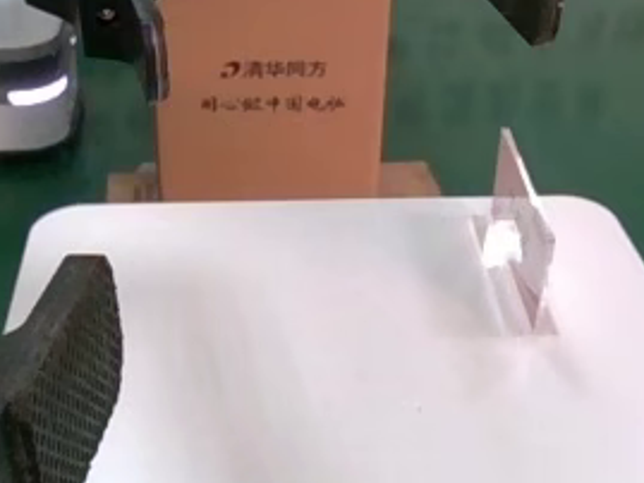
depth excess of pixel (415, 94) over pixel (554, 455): 246.7 centimetres
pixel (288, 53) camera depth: 173.2 centimetres
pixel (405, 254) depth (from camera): 99.5 centimetres
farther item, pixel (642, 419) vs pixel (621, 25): Pixel (621, 25)
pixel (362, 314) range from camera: 92.4 centimetres
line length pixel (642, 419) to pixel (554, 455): 8.2 centimetres
